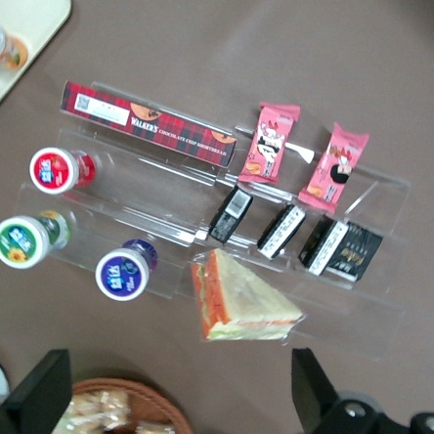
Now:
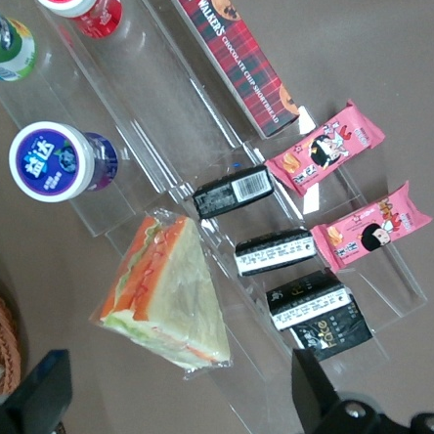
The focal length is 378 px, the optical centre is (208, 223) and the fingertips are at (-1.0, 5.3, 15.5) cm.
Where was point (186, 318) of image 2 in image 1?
[254, 305]
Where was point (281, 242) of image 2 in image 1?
[280, 223]
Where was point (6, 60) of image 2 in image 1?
[57, 237]
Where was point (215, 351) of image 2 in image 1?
[287, 314]
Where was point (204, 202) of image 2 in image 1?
[218, 233]
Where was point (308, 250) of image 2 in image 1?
[299, 216]
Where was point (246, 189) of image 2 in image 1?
[236, 207]
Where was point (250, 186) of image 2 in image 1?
[237, 204]
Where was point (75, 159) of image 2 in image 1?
[134, 264]
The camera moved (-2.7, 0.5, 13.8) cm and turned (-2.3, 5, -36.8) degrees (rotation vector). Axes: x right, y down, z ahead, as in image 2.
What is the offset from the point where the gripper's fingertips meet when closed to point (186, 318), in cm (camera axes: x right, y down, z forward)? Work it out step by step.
Same point in image 1: (254, 305)
Lens distortion: small
Corrected for the turn = (254, 305) rotated by (2.3, -5, 36.8) degrees = (170, 291)
Shift in y = 291 − 318 = -27 px
Pixels from centre = 291 − 223 = 68 px
Depth = (focal length × move down − pixels from centre × move ahead) ÷ shift = (378 × 0.5 − 68 × 13.8) ÷ (-27) = (189 − 938.4) ÷ (-27) = -749.4 ÷ (-27) = 27.8 cm
Right of the camera = (x − centre x) × depth ÷ focal length = (186 − 208) × 27.8 ÷ 378 = -1.6 cm
Down from the camera = (y − centre y) × depth ÷ focal length = (318 − 223) × 27.8 ÷ 378 = 7.0 cm
Offset = (right, down, depth) − fingertips = (-1.6, 7.0, 27.8) − (-1.0, 5.3, 15.5) = (-0.6, 1.7, 12.3) cm
Between the fingers? no
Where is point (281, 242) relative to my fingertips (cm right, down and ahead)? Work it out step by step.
Same point in image 1: (280, 223)
Lens distortion: small
Corrected for the turn = (280, 223) rotated by (2.3, -5, 36.8) degrees = (239, 241)
Shift in x = 239 − 281 = -42 px
Pixels from centre = 239 − 208 = 31 px
Depth = (focal length × move right − pixels from centre × move ahead) ÷ shift = (378 × (-2.7) − 31 × 13.8) ÷ (-42) = (-1020.6 − 427.8) ÷ (-42) = -1448.4 ÷ (-42) = 34.5 cm
Right of the camera = (x − centre x) × depth ÷ focal length = (281 − 208) × 34.5 ÷ 378 = 6.7 cm
Down from the camera = (y − centre y) × depth ÷ focal length = (242 − 223) × 34.5 ÷ 378 = 1.7 cm
Offset = (right, down, depth) − fingertips = (6.7, 1.7, 34.5) − (-1.0, 5.3, 15.5) = (7.7, -3.6, 19.0) cm
Between the fingers? no
